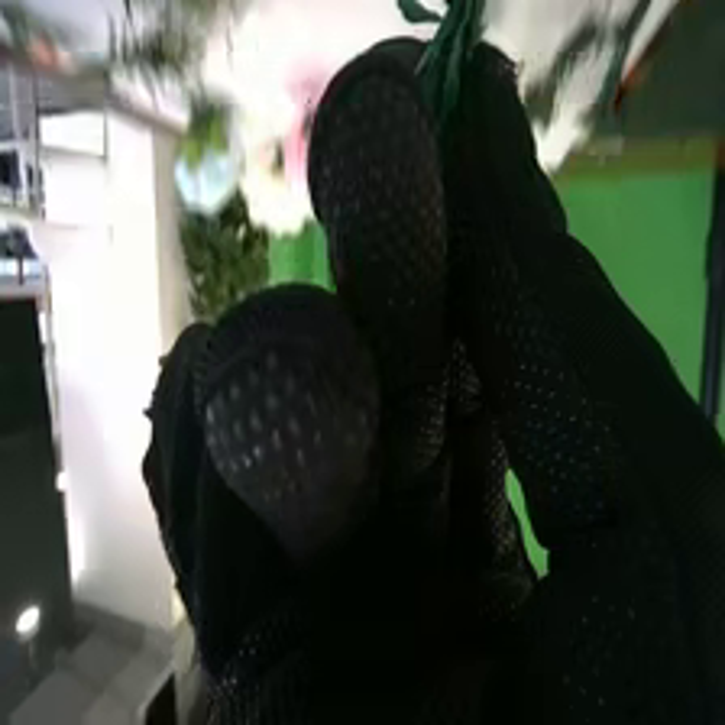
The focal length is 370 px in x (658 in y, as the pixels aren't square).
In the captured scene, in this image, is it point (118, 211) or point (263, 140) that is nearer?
point (263, 140)

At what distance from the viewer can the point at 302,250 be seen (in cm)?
146.2

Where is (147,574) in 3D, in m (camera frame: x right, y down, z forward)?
(-1.833, 1.011, 3.041)

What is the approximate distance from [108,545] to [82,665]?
1.708ft

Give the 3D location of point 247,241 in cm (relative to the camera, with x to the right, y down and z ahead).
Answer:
(-95.2, -53.8, 293.6)

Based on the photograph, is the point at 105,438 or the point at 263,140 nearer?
the point at 263,140

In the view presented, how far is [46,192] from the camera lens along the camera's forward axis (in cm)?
267.7

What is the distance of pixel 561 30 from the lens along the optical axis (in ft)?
0.576

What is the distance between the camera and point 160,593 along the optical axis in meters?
3.035

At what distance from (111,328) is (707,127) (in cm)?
352.4

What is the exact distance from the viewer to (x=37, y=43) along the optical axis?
0.595 ft

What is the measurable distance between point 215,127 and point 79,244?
2974 mm

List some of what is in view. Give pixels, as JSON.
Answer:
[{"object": "green stem", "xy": [454, 46]}]

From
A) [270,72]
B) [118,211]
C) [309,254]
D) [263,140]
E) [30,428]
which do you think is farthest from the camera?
[118,211]

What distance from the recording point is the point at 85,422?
9.971 feet

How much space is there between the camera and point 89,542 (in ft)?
10.233

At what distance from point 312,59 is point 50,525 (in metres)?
0.915

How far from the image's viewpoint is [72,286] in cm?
297.2
